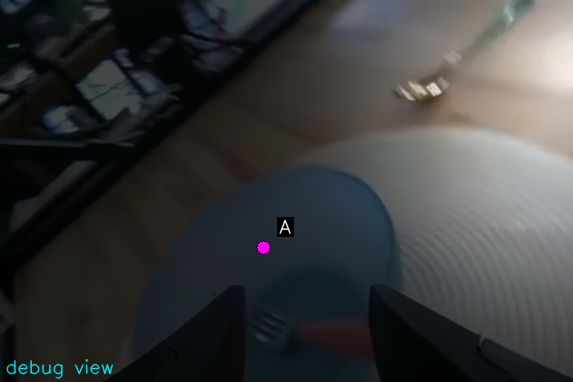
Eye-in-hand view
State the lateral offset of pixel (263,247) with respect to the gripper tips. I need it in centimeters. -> Left 2.0 centimeters.
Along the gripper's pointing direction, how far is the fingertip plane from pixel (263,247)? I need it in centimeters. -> 20.0 centimeters.
